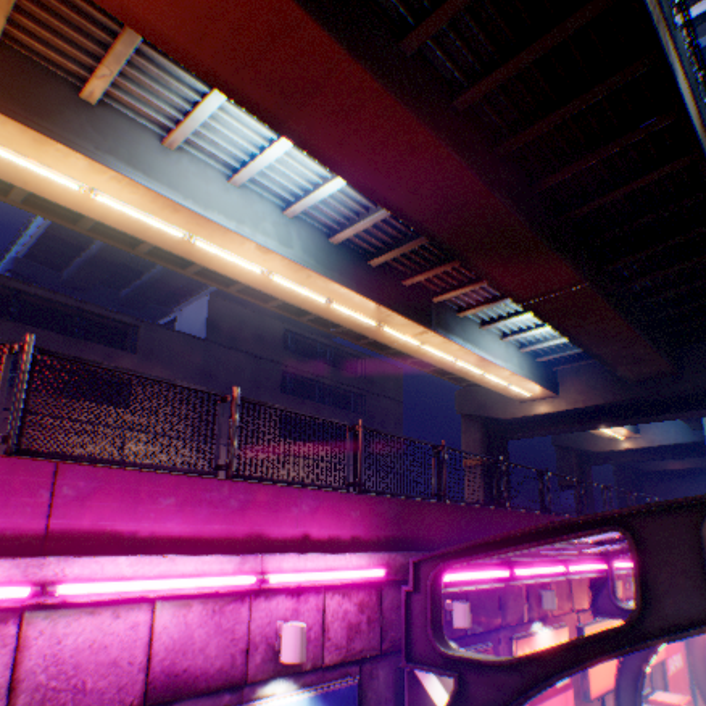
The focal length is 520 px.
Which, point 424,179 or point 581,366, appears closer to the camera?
point 424,179

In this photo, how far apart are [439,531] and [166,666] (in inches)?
207

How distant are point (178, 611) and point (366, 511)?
128 inches

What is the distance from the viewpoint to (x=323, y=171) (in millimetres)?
13487

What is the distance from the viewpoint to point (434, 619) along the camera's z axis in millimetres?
6516

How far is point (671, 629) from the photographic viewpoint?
4774 mm

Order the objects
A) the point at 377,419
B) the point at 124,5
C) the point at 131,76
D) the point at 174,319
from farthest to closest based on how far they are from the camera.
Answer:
the point at 377,419 > the point at 174,319 > the point at 131,76 > the point at 124,5

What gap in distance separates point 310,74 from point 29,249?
46381 mm

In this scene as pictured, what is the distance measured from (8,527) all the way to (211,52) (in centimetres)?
762

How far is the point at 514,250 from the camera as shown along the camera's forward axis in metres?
13.9

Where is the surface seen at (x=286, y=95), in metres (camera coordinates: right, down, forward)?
(-1.15, -4.36, 9.49)

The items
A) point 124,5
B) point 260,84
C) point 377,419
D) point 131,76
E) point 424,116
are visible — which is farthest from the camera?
point 377,419

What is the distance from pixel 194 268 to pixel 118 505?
13947 millimetres

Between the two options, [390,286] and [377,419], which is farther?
[377,419]

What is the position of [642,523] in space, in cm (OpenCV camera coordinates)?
(303, 180, 523)

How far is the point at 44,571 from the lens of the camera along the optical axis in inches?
169

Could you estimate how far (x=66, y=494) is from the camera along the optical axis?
479 centimetres

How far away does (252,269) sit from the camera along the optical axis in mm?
15077

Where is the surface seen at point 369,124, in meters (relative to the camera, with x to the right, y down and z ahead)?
(0.31, -4.12, 10.06)

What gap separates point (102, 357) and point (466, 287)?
60.4 feet

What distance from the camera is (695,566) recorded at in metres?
4.81

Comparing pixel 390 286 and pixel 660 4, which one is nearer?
pixel 660 4

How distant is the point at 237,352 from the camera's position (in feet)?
106
